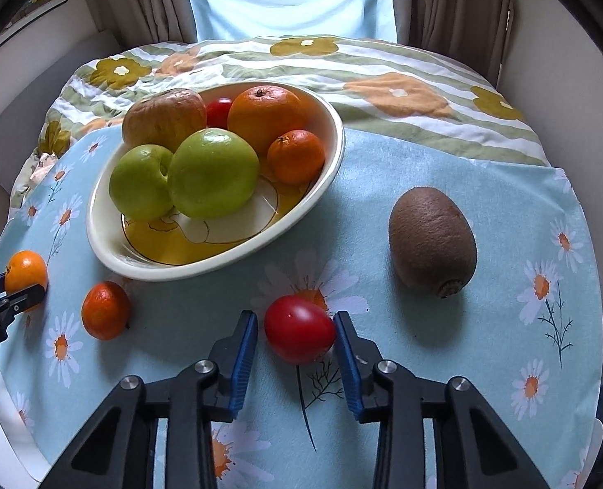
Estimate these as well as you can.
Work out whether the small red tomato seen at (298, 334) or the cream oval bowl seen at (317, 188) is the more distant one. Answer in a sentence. The more distant is the cream oval bowl.
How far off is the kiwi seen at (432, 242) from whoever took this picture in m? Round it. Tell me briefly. 0.11 metres.
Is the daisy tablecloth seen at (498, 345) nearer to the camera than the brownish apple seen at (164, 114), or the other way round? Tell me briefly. Closer: the daisy tablecloth
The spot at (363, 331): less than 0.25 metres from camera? Yep
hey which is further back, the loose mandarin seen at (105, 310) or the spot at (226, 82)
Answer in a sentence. The farther one is the spot at (226, 82).
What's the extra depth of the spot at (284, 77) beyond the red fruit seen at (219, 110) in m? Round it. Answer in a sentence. My estimate is 0.43 metres.
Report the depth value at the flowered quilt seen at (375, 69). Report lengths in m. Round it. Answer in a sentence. That's 0.62 metres.
